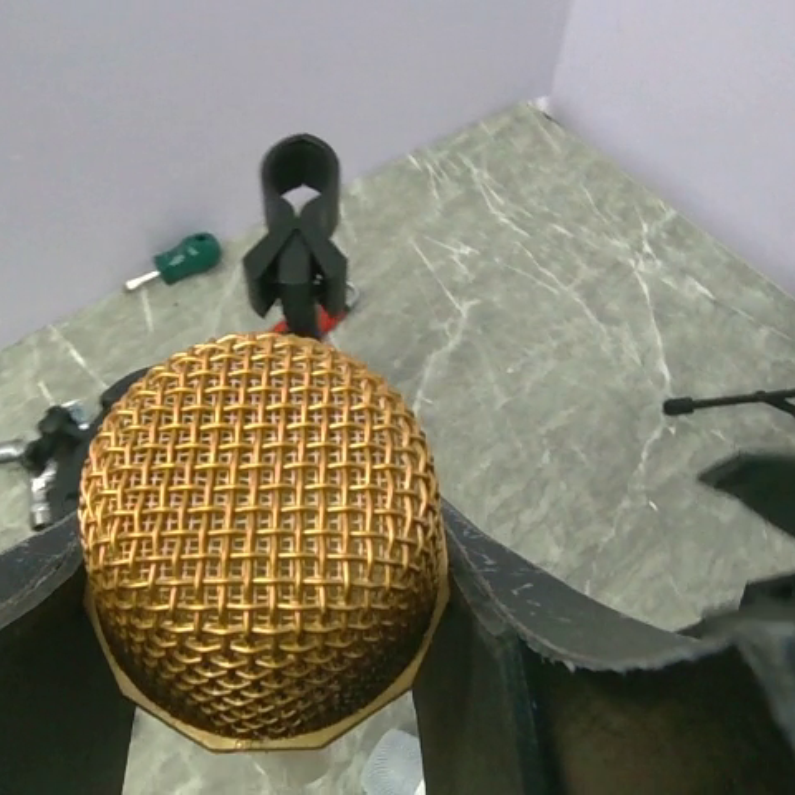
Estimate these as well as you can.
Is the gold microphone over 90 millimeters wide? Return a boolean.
false

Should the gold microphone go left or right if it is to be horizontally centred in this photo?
right

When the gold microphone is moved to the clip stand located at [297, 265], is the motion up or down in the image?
up

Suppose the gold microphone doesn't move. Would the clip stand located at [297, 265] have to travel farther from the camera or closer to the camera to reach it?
closer

